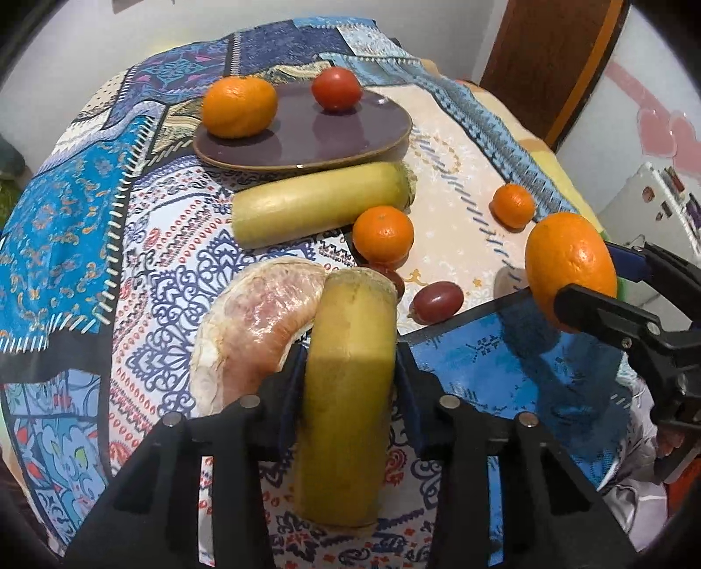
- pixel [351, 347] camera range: 3.8 in
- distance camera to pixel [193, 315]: 5.2 in
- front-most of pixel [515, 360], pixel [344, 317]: pixel [344, 317]
